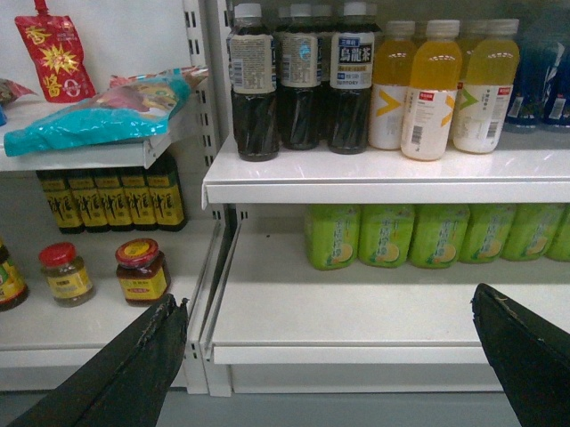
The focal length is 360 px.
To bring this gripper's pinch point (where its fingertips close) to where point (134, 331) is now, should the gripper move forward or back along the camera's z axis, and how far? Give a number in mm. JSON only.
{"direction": "back", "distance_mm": 19}

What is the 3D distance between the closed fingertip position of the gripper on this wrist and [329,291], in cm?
59.8

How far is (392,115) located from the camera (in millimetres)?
550

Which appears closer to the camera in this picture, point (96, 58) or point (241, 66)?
point (241, 66)

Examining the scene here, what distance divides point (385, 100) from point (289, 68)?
152 millimetres

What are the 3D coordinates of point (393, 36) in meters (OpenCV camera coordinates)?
(0.149, -0.266, 0.514)

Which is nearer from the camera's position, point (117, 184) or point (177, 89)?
point (177, 89)

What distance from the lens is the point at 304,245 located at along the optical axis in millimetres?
815

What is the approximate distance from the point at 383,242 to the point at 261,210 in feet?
1.140

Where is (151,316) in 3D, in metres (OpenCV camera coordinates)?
(-0.033, 0.023, 0.085)

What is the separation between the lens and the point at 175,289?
0.695 metres

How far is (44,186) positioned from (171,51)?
407mm

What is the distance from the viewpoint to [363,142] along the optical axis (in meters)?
0.571

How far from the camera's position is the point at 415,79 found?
49.8 centimetres

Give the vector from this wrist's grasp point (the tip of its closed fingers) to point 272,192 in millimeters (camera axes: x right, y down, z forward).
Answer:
(-34, -60, 395)

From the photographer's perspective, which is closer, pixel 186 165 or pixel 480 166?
pixel 480 166

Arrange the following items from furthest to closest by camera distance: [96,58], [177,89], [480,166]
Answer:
1. [96,58]
2. [177,89]
3. [480,166]

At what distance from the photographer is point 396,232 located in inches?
27.05

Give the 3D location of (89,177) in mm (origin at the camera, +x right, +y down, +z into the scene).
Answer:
(-445, -93, 794)

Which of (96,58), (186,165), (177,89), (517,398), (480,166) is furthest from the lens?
(186,165)

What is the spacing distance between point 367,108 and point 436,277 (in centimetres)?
37.2

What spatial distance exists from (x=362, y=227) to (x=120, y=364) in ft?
2.156

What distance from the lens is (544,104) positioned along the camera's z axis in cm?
64.5

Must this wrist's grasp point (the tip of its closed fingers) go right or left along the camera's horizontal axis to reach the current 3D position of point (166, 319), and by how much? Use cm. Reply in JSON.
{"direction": "left", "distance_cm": 4.0}

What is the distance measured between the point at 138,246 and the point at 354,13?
0.504 meters

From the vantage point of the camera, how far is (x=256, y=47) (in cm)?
47.4

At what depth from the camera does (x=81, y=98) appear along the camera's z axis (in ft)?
2.346
